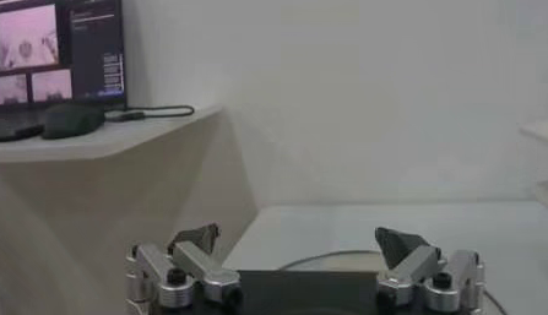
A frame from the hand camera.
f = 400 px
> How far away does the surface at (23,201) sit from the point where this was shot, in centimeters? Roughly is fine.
~95 centimeters
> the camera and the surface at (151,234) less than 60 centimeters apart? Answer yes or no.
no
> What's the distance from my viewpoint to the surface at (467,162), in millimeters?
~681 millimeters
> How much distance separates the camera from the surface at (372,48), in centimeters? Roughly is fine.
~67 centimeters
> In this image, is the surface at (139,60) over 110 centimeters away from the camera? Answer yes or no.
no
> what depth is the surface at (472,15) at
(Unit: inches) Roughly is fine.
~25 inches
